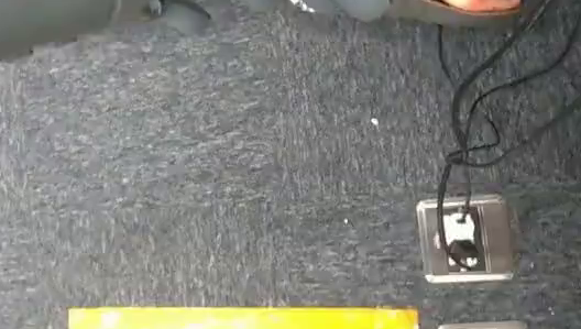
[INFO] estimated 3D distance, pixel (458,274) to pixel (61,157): 0.67m
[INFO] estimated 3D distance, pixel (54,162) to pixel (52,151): 0.02m
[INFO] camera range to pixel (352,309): 0.69m
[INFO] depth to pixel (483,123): 0.65m
